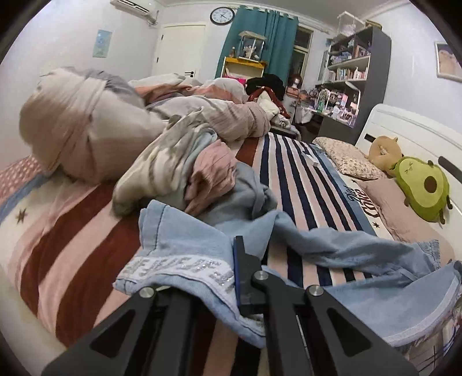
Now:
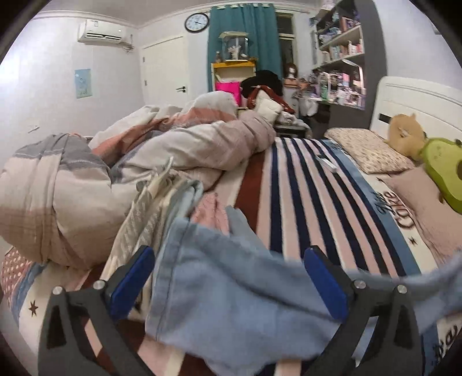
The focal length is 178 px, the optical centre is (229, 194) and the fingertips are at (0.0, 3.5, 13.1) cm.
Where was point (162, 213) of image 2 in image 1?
[193, 135]
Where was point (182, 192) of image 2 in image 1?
[205, 132]
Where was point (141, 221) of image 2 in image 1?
[180, 133]
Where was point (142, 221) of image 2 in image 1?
[181, 133]
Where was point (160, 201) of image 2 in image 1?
[193, 128]
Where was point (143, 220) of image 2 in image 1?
[182, 133]
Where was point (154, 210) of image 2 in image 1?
[189, 130]
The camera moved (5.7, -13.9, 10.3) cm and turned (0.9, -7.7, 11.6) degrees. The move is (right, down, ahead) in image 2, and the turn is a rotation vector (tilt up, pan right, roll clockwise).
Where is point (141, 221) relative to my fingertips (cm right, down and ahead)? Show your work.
Same point in image 1: (180, 133)
Lens distortion: too large to triangulate
Estimated depth: about 23.0 cm
Right of the camera: about -12.5 cm
Down from the camera: about 3.8 cm
From the fingertips = (right, down, depth) - fingertips = (-12.5, 3.8, 23.0) - (0.0, 3.5, 13.1) = (-12.5, 0.3, 9.9) cm
Would the fingertips close on that exact spot? no
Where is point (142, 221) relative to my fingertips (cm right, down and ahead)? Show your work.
Same point in image 1: (181, 133)
Lens distortion: too large to triangulate
Estimated depth: about 23.1 cm
Right of the camera: about -12.5 cm
Down from the camera: about 3.8 cm
From the fingertips = (right, down, depth) - fingertips = (-12.5, 3.8, 23.1) - (0.0, 3.5, 13.1) = (-12.5, 0.3, 10.0) cm
Would the fingertips close on that exact spot? no
